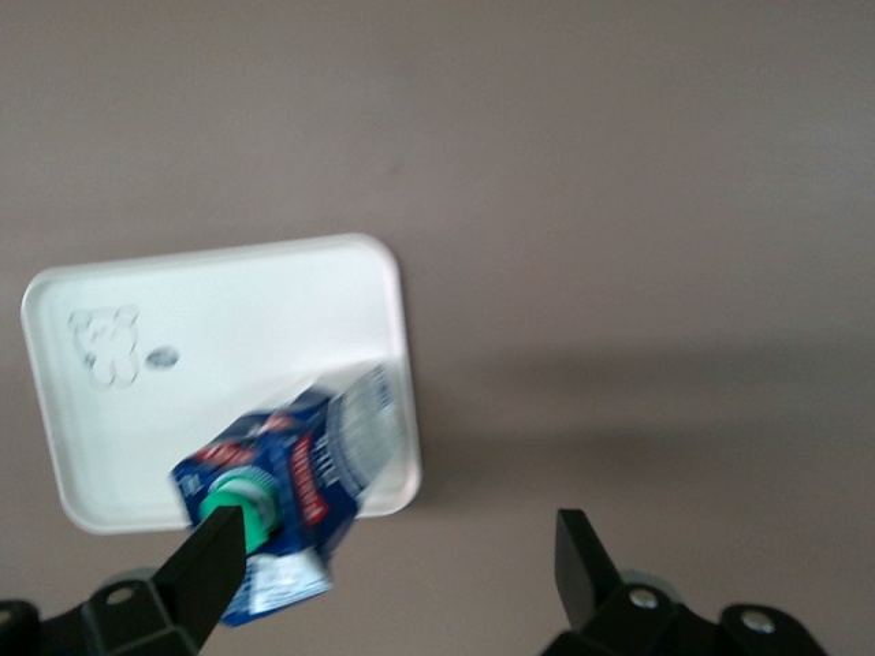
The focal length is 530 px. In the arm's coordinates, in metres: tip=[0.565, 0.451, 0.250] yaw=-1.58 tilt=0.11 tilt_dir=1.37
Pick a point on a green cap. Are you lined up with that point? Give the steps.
Green cap: pixel (248, 488)
Where the gripper would land: (457, 375)
Gap right in the image ~ -0.076 m
Gap up in the image ~ -0.012 m
Image right, in the arm's axes = (cos(yaw), sin(yaw)) = (cos(-1.58), sin(-1.58)) = (-0.009, -1.000)
Image up, in the arm's axes = (-sin(yaw), cos(yaw)) = (1.000, -0.009)
Move = gap right * image right + gap up * image up = -0.076 * (-0.009, -1.000) + (-0.012) * (1.000, -0.009) = (-0.011, 0.076) m
New position = tip + move = (0.565, 0.451) + (-0.011, 0.076) = (0.554, 0.527) m
Length of the move = sqrt((-0.011)**2 + 0.076**2) = 0.077 m
Lined up (within 0.02 m)? 0.077 >= 0.02, so no
